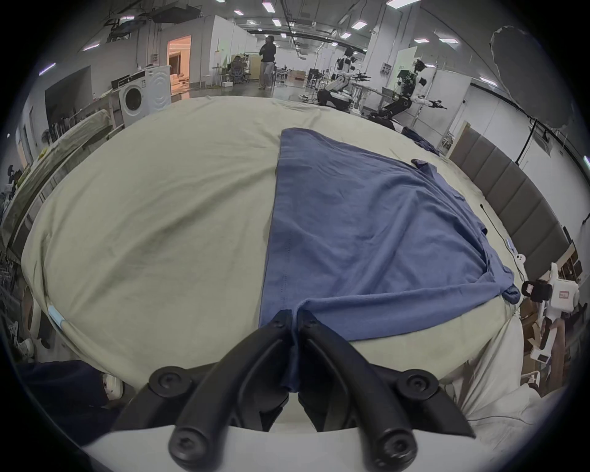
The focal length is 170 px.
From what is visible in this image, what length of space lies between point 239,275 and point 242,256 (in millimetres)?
20

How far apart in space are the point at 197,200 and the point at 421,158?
0.854 m

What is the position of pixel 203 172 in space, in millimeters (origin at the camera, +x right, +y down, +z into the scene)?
(-146, -102, 240)

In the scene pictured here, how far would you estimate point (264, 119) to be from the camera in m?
0.444

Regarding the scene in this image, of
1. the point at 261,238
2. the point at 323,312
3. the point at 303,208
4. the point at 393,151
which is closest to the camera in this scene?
the point at 323,312

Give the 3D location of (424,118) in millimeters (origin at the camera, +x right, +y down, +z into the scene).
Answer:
(2408, -2207, 2153)

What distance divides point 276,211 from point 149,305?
17.0 cm

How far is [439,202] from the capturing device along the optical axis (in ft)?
0.980

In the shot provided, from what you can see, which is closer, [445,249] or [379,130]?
[445,249]

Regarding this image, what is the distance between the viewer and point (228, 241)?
0.570ft

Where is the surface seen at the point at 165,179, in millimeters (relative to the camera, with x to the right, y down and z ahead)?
(-208, -92, 220)

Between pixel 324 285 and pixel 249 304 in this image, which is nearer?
pixel 249 304

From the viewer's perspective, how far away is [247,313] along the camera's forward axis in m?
0.134

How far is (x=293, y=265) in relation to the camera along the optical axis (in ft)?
0.547

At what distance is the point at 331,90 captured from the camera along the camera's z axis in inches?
115.27

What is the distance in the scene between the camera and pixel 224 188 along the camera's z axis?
0.223 meters

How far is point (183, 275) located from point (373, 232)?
0.724 feet

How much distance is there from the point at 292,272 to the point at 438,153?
1351mm

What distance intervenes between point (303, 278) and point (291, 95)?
5.200 metres

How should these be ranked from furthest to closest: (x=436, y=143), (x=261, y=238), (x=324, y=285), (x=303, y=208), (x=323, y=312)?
1. (x=436, y=143)
2. (x=303, y=208)
3. (x=261, y=238)
4. (x=324, y=285)
5. (x=323, y=312)

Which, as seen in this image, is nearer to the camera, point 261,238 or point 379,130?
point 261,238

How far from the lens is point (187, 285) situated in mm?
136

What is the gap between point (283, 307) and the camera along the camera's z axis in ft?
0.456
